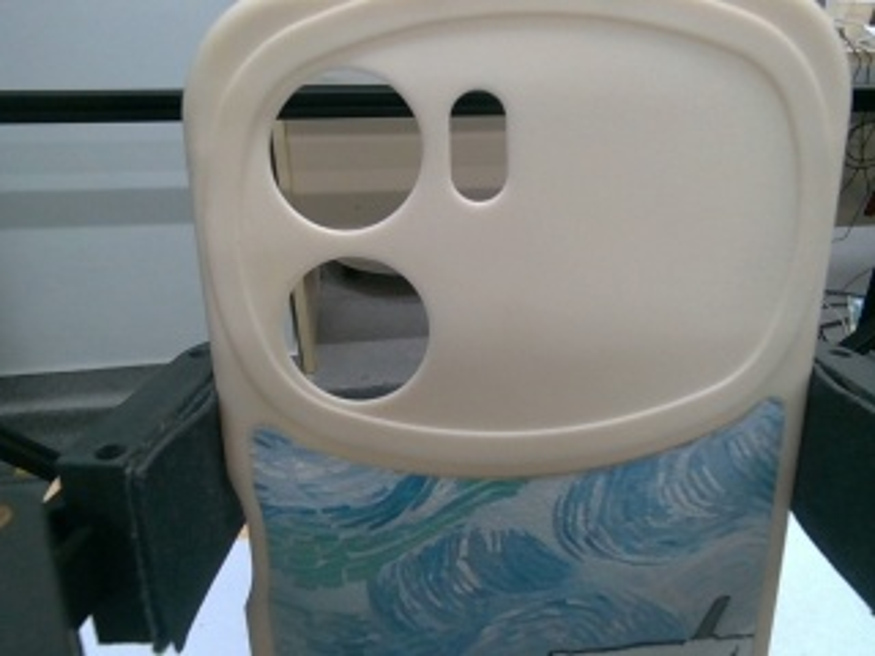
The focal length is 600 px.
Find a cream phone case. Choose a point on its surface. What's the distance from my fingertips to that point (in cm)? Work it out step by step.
Where the fingertips would meet: pixel (500, 366), depth ≈ 11.4 cm
Cream phone case: pixel (581, 274), depth ≈ 7.2 cm
Ahead = object depth − fingertip depth = 7.2 − 11.4 = -4.2 cm
Right of the fingertips ≈ 0.6 cm
Down from the fingertips ≈ -1.4 cm
Distance = √(ahead² + right² + down²) = √((-4.2)² + 0.6² + (-1.4)²) = 4.5 cm
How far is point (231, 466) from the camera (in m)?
0.079
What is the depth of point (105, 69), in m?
1.043
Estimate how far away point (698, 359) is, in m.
0.075
